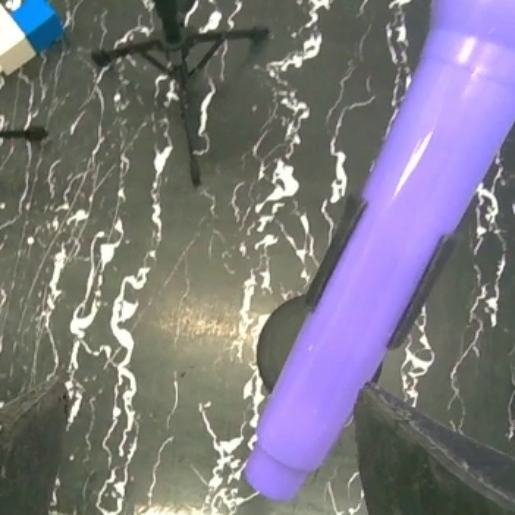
1. Which side would I find the purple microphone at 433,212 on relative to my fingers, left or right?
Right.
